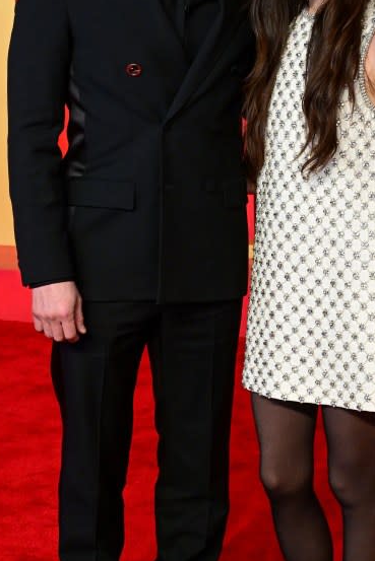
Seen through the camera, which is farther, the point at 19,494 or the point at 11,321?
the point at 11,321

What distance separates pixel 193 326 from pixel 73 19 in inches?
24.4

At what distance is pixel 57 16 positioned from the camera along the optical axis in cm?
221

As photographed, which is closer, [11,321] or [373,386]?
[373,386]

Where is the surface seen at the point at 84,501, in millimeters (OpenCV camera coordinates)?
(-195, 421, 2374)

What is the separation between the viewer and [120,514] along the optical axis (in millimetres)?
2432

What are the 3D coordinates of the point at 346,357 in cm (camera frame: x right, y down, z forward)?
(28, 13, 215)

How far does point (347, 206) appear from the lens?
2105mm

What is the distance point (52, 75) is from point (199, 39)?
287 millimetres

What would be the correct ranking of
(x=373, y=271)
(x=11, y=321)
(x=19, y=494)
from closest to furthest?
(x=373, y=271)
(x=19, y=494)
(x=11, y=321)

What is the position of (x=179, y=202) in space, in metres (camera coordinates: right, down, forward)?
(-0.01, -0.14, 2.29)

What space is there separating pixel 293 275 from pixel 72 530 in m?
0.67

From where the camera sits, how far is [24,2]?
2.25 meters

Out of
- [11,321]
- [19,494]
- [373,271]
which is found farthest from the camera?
[11,321]

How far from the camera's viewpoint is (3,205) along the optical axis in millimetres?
6035

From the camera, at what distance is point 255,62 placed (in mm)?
2250

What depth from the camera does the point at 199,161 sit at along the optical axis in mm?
2289

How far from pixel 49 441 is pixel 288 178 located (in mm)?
1994

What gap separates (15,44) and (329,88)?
1.92 ft

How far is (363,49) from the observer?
2.07m

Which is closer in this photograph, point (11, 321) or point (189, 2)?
point (189, 2)

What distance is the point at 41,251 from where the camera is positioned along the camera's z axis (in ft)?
7.36

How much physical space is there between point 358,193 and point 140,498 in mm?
1609
